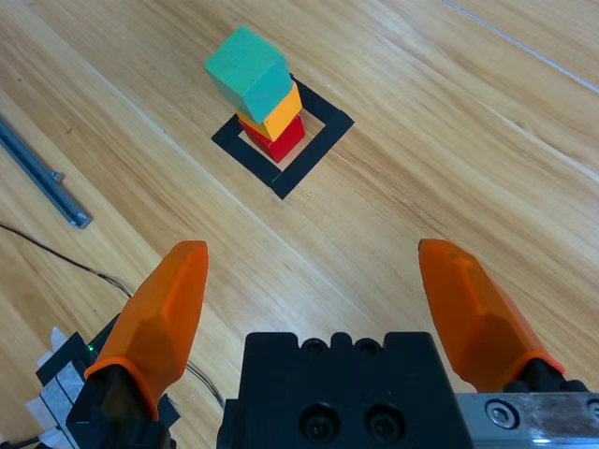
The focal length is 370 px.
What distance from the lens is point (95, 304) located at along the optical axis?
1.165ft

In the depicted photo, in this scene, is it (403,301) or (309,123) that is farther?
(309,123)

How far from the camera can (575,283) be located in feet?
0.962

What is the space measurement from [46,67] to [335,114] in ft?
1.141

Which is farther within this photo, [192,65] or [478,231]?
[192,65]

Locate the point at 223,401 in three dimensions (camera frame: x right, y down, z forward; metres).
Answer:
(-0.066, 0.148, 0.318)

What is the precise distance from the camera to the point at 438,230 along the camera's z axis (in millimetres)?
318

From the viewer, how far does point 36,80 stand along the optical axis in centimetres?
42.3

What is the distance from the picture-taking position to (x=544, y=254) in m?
0.301

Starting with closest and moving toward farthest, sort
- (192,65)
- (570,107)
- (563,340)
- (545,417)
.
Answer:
(545,417)
(563,340)
(570,107)
(192,65)

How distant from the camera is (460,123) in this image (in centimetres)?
33.4

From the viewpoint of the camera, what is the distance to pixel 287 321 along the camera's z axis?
323mm

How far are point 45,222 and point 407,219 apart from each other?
1.208ft

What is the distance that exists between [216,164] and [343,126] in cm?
12.9

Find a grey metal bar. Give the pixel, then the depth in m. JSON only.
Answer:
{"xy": [37, 172], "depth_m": 0.378}

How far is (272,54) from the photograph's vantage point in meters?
0.241

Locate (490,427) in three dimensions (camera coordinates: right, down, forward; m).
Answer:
(0.037, 0.038, 0.070)

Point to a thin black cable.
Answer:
(56, 255)

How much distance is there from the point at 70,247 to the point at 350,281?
284 mm
